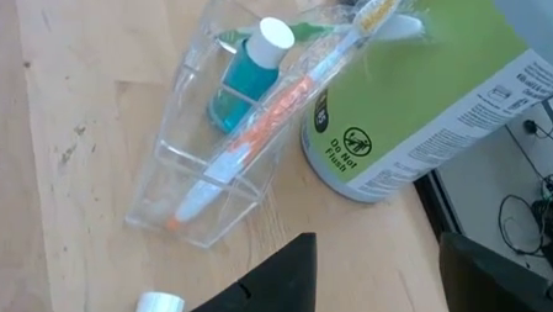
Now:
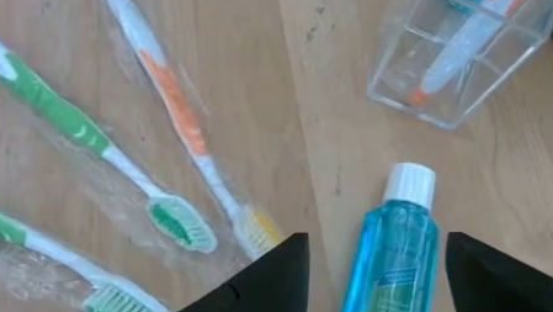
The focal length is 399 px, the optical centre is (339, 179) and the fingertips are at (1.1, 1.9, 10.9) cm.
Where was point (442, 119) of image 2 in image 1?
[199, 239]
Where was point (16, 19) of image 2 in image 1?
out of view
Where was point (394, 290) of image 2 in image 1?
out of view
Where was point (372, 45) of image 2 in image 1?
[136, 166]
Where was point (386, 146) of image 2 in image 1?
[141, 268]
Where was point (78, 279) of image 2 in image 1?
out of view
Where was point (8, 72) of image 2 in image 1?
out of view
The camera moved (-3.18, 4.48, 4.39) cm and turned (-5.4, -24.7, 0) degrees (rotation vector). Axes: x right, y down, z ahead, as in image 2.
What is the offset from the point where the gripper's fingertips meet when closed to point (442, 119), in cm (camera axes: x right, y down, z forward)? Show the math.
Same point in image 1: (199, 239)
Lens distortion: small
Without the rotation = (199, 239) rotated by (5.4, 24.7, 0) degrees = (377, 198)
Parallax in y = 198 - 119 = 79 px
Pixels from centre = 198 - 179 = 19 px
Depth = (focal length * move down - pixels from centre * move ahead) / parallax = (399 * 4.48 - 19 * 4.39) / 79 = (1787.52 - 83.41) / 79 = 1704.11 / 79 = 21.6 cm
Right of the camera = (x - centre x) * depth / focal length = (442 - 339) * 21.6 / 399 = 5.6 cm
Down from the camera = (y - centre y) * depth / focal length = (119 - 179) * 21.6 / 399 = -3.2 cm
From the fingertips = (right, down, depth) - fingertips = (5.6, -3.2, 21.6) - (1.1, 1.9, 10.9) = (4.5, -5.1, 10.7) cm
Between the fingers? no
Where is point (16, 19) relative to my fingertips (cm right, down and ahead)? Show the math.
Same point in image 1: out of view, so can't triangulate
Depth by eye: about 18.9 cm
Right of the camera: about -15.5 cm
Down from the camera: about -7.7 cm
From the fingertips = (right, down, depth) - fingertips = (-15.5, -7.7, 18.9) - (1.1, 1.9, 10.9) = (-16.6, -9.6, 8.0) cm
Between the fingers? no
